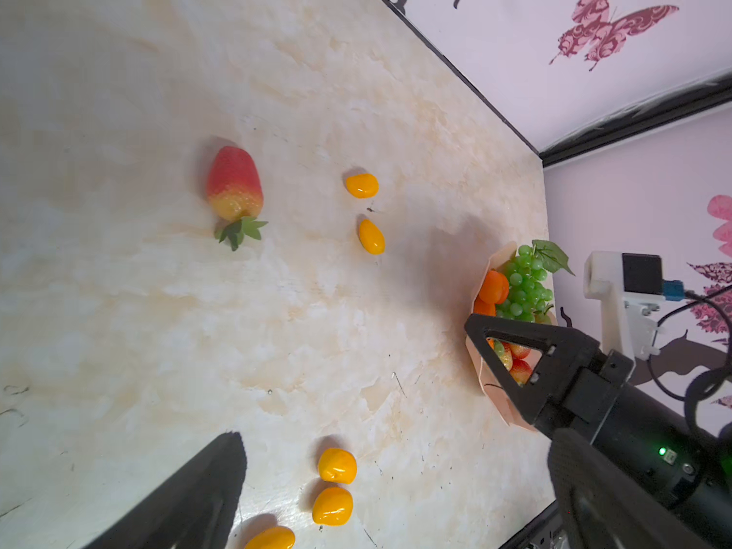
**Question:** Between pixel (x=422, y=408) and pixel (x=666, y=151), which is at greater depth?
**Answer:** pixel (x=666, y=151)

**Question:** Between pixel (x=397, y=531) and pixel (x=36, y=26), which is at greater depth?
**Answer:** pixel (x=397, y=531)

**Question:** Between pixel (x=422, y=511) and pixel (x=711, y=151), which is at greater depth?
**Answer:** pixel (x=711, y=151)

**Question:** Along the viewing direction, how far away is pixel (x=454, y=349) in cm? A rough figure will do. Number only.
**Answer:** 45

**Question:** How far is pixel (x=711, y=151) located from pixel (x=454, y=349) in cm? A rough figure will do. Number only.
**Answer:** 69

